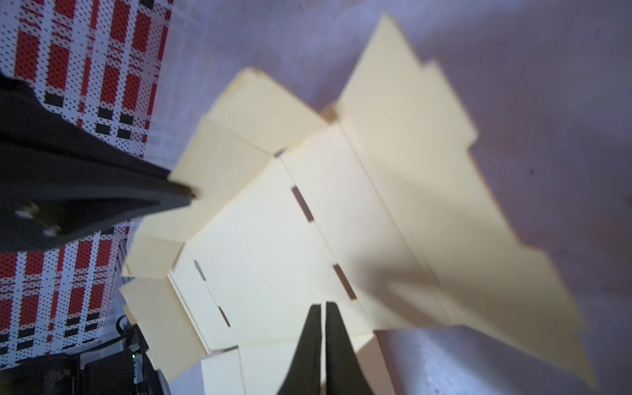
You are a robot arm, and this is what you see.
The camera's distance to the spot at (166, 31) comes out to 488 mm.
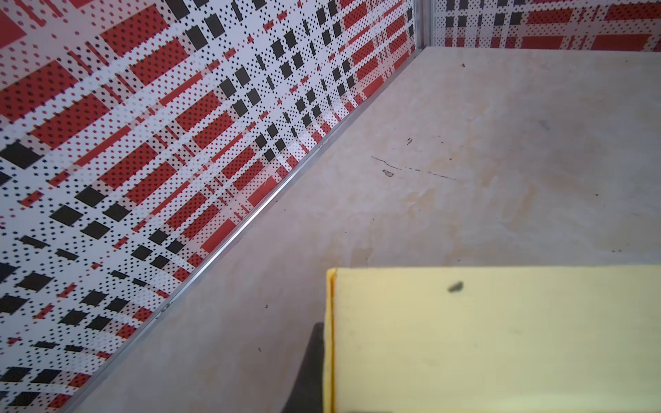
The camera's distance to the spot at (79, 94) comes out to 256 mm.
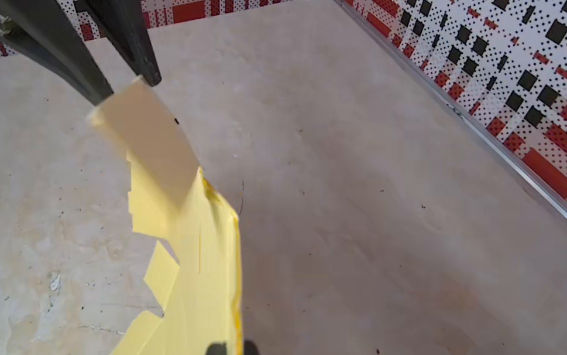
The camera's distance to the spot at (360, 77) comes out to 638 mm.
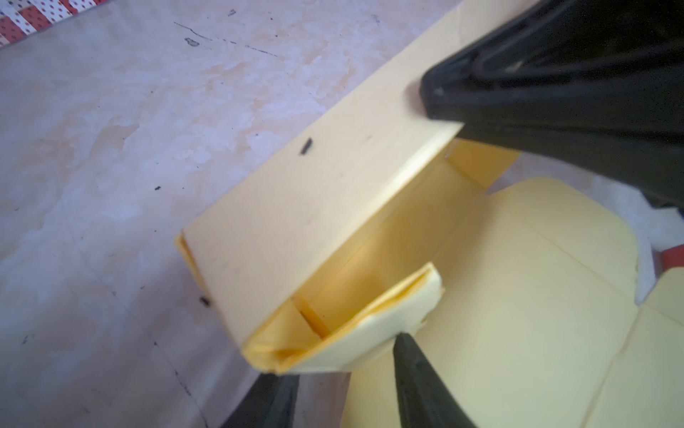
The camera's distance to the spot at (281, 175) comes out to 69 mm.
